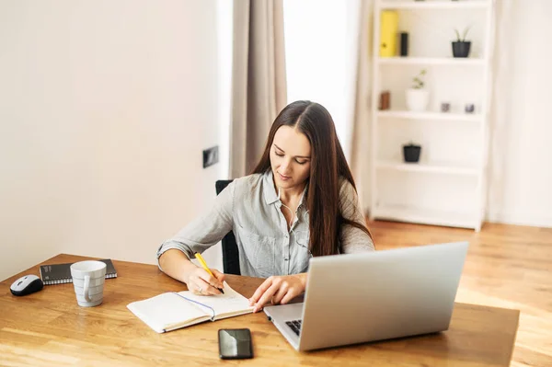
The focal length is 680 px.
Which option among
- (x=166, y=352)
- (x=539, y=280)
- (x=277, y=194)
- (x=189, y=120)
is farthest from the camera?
(x=539, y=280)

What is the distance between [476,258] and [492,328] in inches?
103

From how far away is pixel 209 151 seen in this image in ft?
10.0

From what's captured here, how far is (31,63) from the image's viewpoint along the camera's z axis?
191cm

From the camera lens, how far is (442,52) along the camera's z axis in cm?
471

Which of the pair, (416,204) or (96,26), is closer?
(96,26)

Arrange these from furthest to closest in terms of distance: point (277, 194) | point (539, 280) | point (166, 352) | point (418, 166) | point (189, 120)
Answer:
point (418, 166)
point (539, 280)
point (189, 120)
point (277, 194)
point (166, 352)

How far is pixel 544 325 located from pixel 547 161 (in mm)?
1896

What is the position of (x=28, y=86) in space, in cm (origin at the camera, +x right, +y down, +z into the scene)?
(-69, -27, 191)

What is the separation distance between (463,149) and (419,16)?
3.20 ft

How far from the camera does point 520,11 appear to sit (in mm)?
4520

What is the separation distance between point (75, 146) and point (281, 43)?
1.27 m

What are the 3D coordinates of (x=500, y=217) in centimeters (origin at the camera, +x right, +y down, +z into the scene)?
(159, 24, 482)

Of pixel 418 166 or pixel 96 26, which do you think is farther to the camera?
pixel 418 166

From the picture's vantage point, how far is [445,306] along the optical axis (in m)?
1.43

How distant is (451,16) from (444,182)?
1159 millimetres

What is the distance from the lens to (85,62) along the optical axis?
2.14m

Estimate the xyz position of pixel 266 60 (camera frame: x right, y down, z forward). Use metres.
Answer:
(-0.04, -0.54, 3.00)

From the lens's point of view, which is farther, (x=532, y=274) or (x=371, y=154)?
(x=371, y=154)

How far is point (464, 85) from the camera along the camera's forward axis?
4711mm

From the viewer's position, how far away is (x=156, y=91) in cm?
259

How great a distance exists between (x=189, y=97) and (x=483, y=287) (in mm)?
1820

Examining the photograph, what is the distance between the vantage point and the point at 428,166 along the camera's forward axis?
15.3 feet
